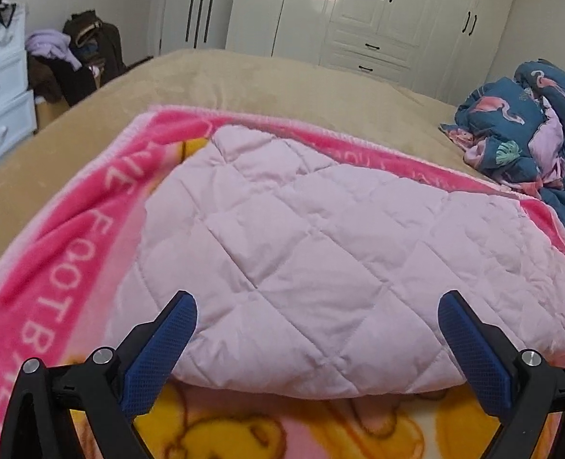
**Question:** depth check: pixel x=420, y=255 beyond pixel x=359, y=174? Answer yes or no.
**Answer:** No

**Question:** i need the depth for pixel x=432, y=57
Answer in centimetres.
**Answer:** 200.8 cm

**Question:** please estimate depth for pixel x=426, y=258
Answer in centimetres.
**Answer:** 24.7 cm

